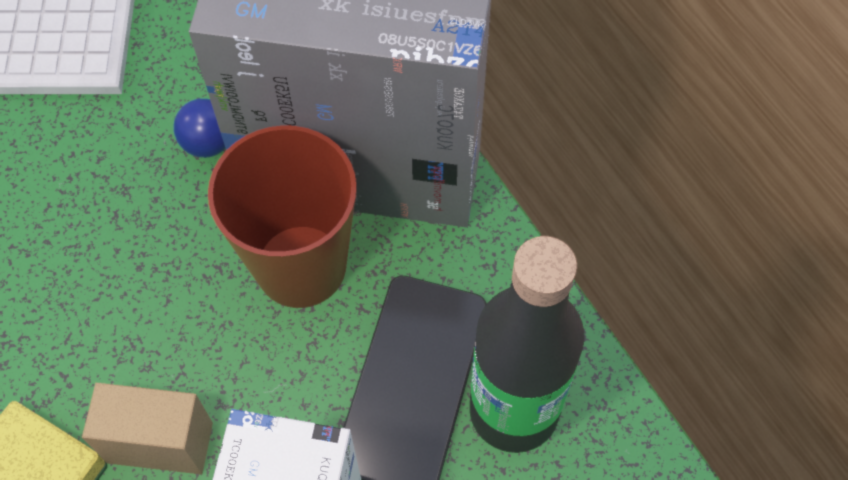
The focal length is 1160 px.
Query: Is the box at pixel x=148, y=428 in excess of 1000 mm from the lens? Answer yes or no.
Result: No
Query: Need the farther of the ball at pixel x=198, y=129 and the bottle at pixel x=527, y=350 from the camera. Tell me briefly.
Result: The ball is the farther one.
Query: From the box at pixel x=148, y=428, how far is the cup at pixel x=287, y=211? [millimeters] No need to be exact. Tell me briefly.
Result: About 184 mm.
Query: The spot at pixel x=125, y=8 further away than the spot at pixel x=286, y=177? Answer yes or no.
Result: Yes
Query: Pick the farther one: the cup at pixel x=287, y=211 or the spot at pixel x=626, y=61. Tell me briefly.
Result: It would be the spot at pixel x=626, y=61.
